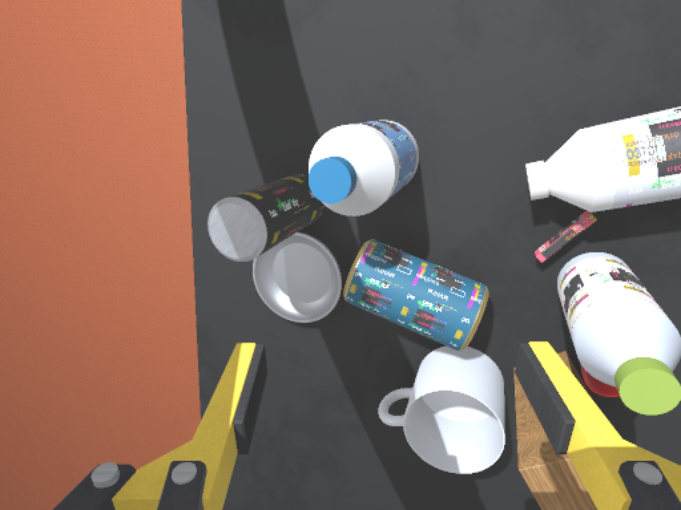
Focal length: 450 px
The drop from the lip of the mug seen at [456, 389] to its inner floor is 0.073m.
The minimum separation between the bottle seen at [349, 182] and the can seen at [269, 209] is 0.037m.
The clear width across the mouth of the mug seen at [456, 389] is 0.087m.
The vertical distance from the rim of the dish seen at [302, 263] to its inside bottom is 0.017m.
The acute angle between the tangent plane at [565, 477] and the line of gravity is 90°.
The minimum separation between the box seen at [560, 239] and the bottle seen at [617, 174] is 0.009m.
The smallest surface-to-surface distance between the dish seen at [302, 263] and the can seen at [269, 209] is 0.005m.
